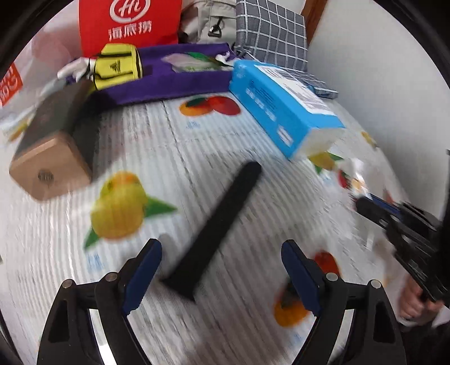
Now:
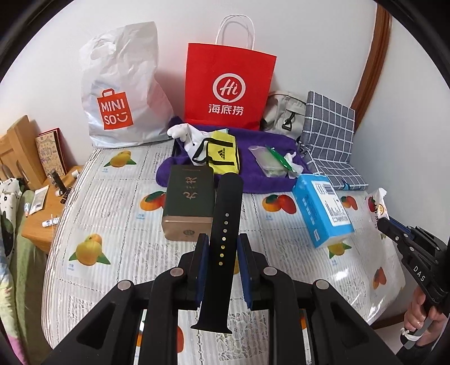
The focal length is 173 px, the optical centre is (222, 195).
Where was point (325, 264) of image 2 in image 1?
[313, 184]
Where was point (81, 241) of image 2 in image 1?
out of view
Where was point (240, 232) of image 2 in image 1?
[139, 154]
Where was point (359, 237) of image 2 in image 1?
[350, 147]
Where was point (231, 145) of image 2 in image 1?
[129, 54]
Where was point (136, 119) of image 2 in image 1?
[25, 77]
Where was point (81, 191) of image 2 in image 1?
out of view
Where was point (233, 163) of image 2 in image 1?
[132, 71]
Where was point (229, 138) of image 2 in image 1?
[126, 47]
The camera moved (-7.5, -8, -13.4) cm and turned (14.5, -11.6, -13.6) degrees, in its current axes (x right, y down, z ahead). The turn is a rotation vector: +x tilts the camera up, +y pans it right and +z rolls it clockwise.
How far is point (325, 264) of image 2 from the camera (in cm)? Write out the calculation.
Match in image 1: (313, 184)
Lens distortion: too large to triangulate
Estimated depth ≈ 28.0 cm
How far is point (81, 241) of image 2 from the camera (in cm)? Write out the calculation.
Match in image 1: out of view, so can't triangulate
Estimated depth ≈ 23.1 cm
